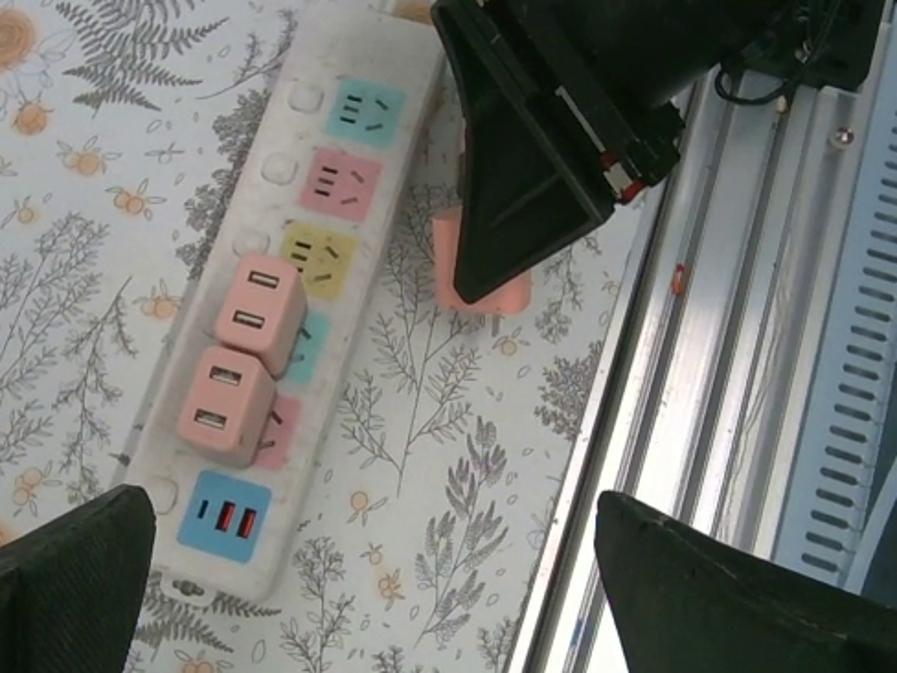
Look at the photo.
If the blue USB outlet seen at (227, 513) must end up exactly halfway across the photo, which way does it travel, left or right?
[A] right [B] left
[A]
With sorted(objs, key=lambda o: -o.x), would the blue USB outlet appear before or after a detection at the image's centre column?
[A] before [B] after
[B]
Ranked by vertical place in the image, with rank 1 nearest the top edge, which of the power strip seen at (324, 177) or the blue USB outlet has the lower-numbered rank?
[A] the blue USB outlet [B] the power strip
[B]
